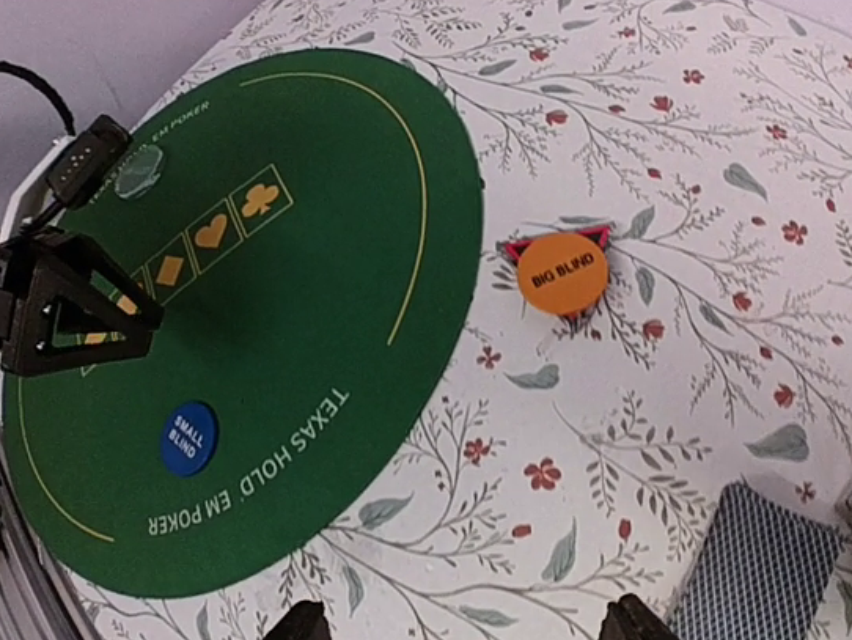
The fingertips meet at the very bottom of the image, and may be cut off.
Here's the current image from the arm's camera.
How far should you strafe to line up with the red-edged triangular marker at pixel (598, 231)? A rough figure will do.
3 inches to the right
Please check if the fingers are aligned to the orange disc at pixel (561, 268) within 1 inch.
nope
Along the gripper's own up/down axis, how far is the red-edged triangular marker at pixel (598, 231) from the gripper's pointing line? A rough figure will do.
1 inch up
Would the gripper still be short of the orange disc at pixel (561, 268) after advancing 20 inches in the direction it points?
nope
